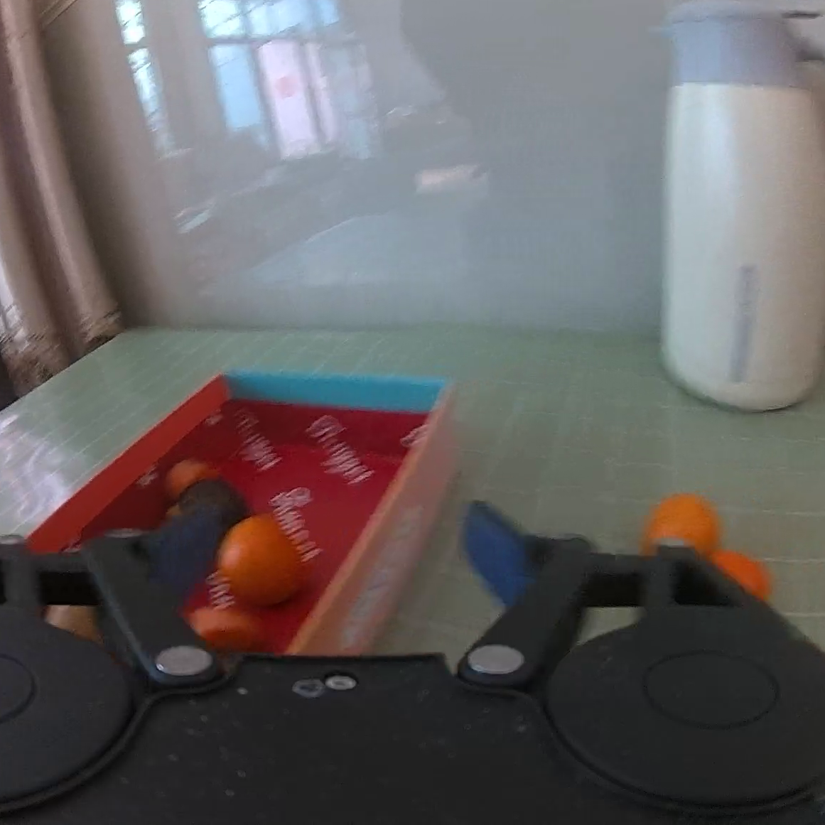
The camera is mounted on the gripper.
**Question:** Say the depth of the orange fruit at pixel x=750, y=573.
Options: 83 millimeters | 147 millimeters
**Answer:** 147 millimeters

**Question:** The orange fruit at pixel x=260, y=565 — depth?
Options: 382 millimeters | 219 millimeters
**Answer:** 219 millimeters

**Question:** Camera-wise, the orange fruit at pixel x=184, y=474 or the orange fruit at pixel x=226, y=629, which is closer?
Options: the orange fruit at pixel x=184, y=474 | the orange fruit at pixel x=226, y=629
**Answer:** the orange fruit at pixel x=226, y=629

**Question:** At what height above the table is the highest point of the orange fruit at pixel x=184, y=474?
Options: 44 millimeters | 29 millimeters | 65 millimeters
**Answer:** 29 millimeters

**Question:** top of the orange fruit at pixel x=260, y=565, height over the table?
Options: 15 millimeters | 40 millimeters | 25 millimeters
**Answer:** 40 millimeters

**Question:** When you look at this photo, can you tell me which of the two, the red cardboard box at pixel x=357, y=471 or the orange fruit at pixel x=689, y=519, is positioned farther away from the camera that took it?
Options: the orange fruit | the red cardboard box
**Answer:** the red cardboard box

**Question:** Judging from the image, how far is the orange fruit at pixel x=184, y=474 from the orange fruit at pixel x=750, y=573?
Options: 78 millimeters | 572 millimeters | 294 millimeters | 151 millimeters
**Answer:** 294 millimeters

